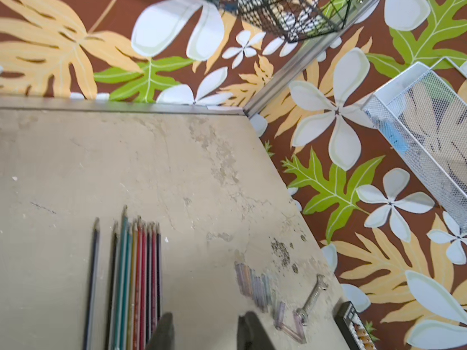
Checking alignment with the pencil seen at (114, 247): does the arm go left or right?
left

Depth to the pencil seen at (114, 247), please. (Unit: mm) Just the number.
374

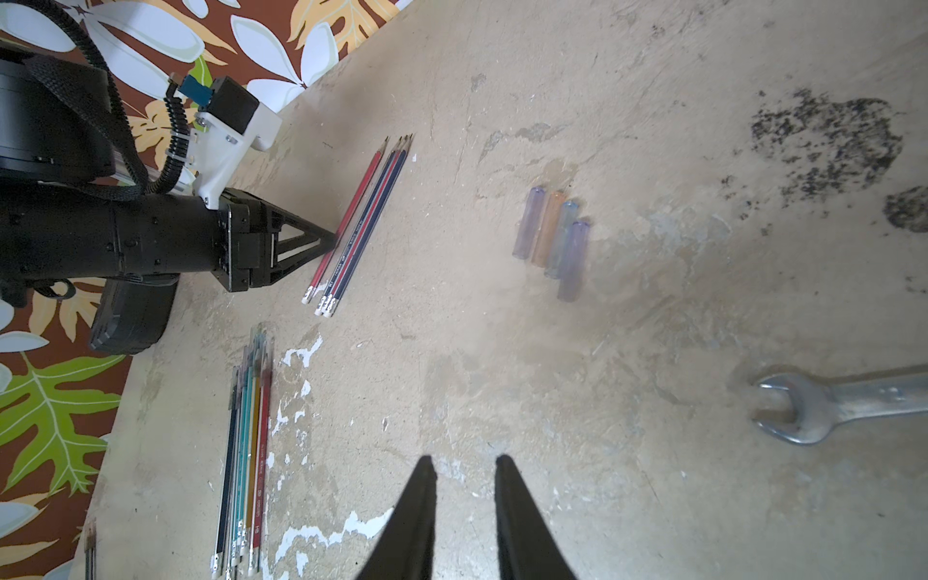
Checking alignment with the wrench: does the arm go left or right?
right

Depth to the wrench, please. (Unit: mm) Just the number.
131

